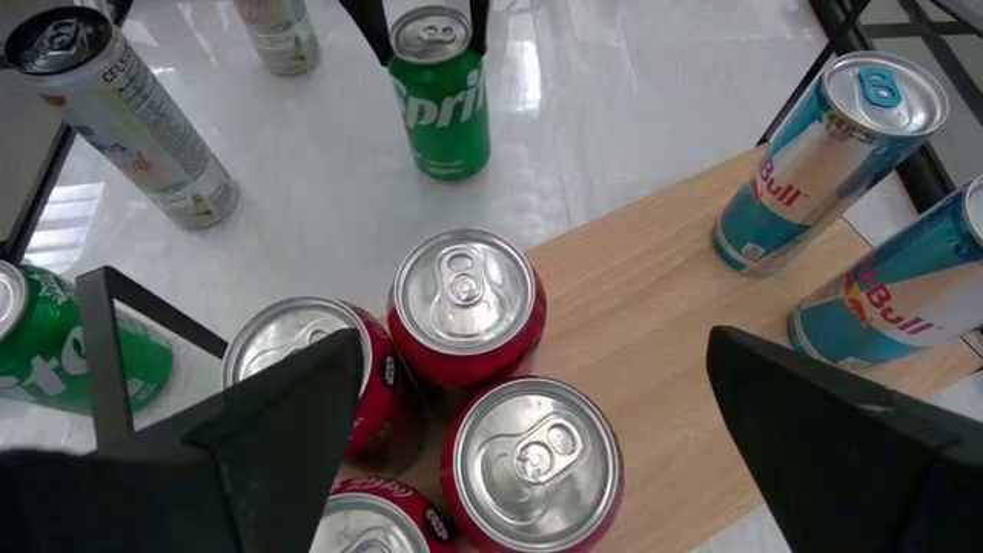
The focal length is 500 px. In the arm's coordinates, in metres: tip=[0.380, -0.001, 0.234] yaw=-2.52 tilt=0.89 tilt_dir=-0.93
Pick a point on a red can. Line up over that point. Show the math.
Red can: at (530, 461)
Spot straight below the gripper: (526, 436)
Offset right in the picture ≈ 0.001 m
Offset up in the picture ≈ -0.008 m
Picture right, in the arm's axes = (cos(yaw), sin(yaw)) = (cos(-2.52), sin(-2.52)) = (-0.813, -0.582)
Picture up, in the arm's axes = (-sin(yaw), cos(yaw)) = (0.582, -0.813)
Move = offset right · picture right + offset up · picture up = 0.001 · (-0.813, -0.582) + (-0.008) · (0.582, -0.813) = (-0.005, 0.006) m
Goal = tip + move = (0.380, -0.001) + (-0.005, 0.006) = (0.375, 0.005) m
Length of the move = √((-0.005)² + 0.006²) = 0.008 m
Lined up already (within 0.02 m)? 0.008 < 0.02, so yes
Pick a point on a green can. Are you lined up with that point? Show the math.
Green can: at (435, 66)
Spot straight below the gripper: (526, 436)
Offset right in the picture ≈ -0.048 m
Offset up in the picture ≈ 0.226 m
Picture right, in the arm's axes = (cos(yaw), sin(yaw)) = (cos(-2.52), sin(-2.52)) = (-0.813, -0.582)
Picture up, in the arm's axes = (-sin(yaw), cos(yaw)) = (0.582, -0.813)
Move = offset right · picture right + offset up · picture up = -0.048 · (-0.813, -0.582) + 0.226 · (0.582, -0.813) = (0.171, -0.156) m
Goal = tip + move = (0.380, -0.001) + (0.171, -0.156) = (0.551, -0.157) m
Length of the move = √(0.171² + (-0.156)²) = 0.231 m
Lined up (within 0.02 m)? 0.231 ≥ 0.02, so no
